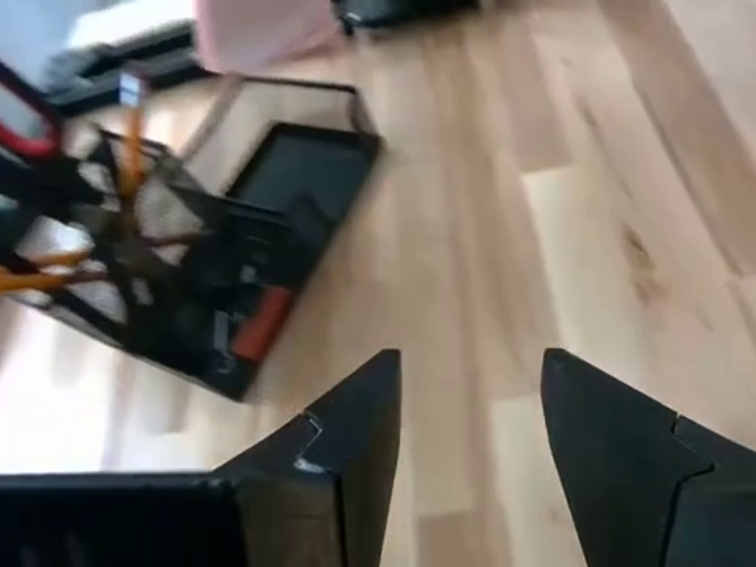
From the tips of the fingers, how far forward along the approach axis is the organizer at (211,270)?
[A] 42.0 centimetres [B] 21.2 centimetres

B

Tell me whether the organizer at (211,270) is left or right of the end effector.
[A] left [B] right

A

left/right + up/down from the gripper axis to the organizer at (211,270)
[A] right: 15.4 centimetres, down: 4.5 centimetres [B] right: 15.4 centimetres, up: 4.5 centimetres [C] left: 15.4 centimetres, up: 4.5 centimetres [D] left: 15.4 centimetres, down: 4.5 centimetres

D

